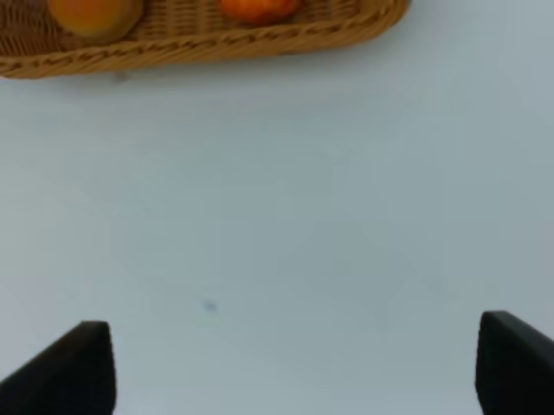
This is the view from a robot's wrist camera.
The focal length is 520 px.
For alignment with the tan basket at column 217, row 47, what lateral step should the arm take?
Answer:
1.6 in to the left.
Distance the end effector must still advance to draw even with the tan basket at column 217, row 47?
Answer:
9.9 in.
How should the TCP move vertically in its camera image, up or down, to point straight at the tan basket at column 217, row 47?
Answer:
Up.
